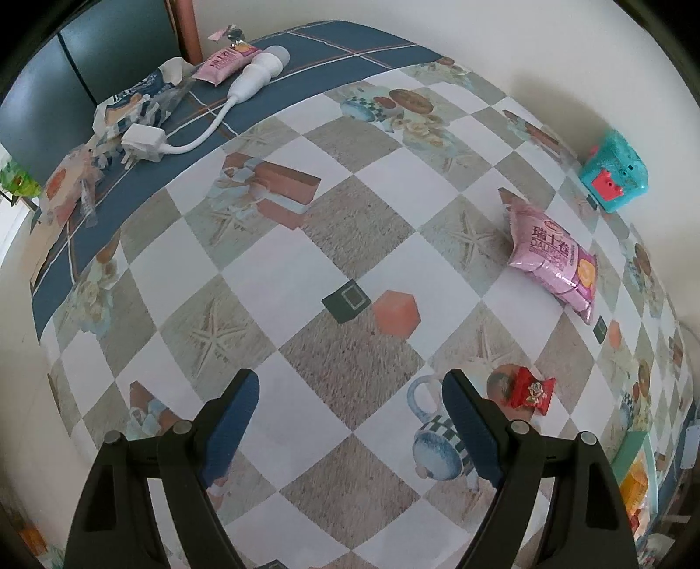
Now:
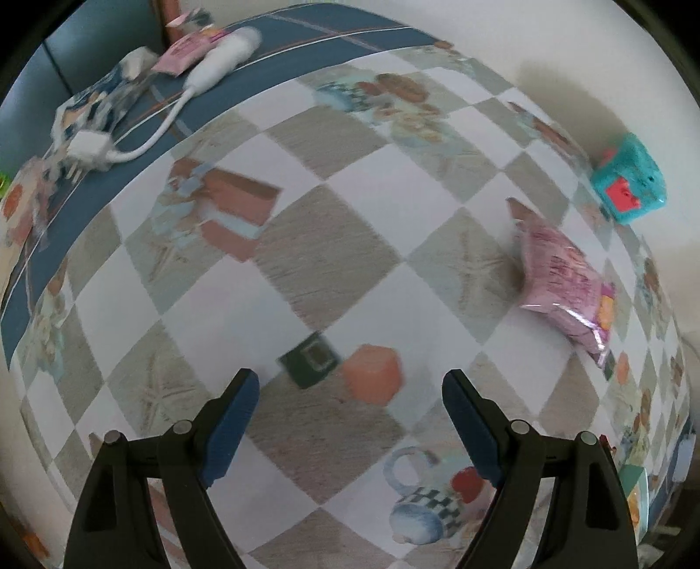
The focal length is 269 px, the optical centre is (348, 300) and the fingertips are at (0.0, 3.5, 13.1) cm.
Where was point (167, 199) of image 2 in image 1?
[223, 183]
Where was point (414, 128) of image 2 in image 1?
[421, 135]
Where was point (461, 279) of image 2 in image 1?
[462, 246]
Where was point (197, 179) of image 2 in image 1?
[250, 169]
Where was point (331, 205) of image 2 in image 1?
[360, 191]
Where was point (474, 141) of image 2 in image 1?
[470, 144]
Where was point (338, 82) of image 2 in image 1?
[359, 96]
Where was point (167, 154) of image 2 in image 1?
[219, 149]
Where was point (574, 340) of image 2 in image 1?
[561, 299]
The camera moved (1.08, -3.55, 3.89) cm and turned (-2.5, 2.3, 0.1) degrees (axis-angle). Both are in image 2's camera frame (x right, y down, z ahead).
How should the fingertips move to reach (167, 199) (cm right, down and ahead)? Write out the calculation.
Same point in image 1: (223, 183)
Lens distortion: too large to triangulate
Depth: about 13.8 cm
Right of the camera: about -11.9 cm
Down from the camera: about -6.7 cm
Offset = (right, down, depth) - fingertips = (-11.9, -6.7, 13.8) - (0.0, 3.5, 13.1) = (-11.9, -10.2, 0.7) cm
Would closing now pinch that exact spot? no
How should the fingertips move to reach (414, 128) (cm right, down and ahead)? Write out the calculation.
Same point in image 1: (421, 135)
Lens distortion: too large to triangulate
Depth: about 16.8 cm
Right of the camera: about 4.9 cm
Down from the camera: about -12.9 cm
Offset = (right, down, depth) - fingertips = (4.9, -12.9, 16.8) - (0.0, 3.5, 13.1) = (4.9, -16.4, 3.7) cm
Would closing now pinch that exact spot? no
